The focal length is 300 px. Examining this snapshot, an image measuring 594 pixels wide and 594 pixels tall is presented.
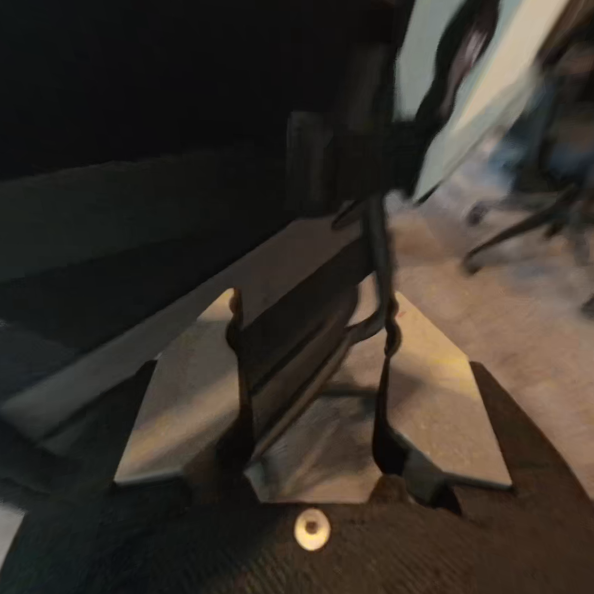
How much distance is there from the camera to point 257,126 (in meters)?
0.248

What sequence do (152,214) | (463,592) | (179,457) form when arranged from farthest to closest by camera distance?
(152,214)
(179,457)
(463,592)

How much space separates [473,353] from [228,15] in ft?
3.088

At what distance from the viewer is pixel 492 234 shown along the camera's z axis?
1281 millimetres

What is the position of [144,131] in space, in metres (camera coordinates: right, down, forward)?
(-0.086, -0.093, 0.186)

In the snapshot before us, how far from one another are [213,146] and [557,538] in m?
0.257

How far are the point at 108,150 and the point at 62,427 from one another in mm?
186

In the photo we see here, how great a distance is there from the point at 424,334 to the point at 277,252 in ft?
0.780

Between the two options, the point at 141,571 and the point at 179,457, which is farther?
the point at 179,457

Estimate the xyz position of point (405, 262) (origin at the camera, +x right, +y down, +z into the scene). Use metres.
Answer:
(0.450, -0.135, 1.221)

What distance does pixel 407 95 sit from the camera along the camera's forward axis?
14.7 cm

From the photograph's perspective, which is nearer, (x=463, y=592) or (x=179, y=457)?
(x=463, y=592)

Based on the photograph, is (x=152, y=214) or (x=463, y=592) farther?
(x=152, y=214)

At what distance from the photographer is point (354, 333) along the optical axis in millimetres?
519

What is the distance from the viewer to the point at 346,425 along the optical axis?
0.759m

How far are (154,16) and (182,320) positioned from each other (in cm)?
18.8

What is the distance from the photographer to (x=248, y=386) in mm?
360

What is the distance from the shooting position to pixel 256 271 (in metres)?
0.306

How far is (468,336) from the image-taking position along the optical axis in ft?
2.981

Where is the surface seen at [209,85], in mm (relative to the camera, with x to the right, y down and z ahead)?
(-53, -130, 202)

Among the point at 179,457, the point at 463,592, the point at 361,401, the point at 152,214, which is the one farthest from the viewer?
the point at 361,401

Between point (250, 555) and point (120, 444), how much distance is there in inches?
1.57

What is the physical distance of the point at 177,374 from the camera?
0.282ft
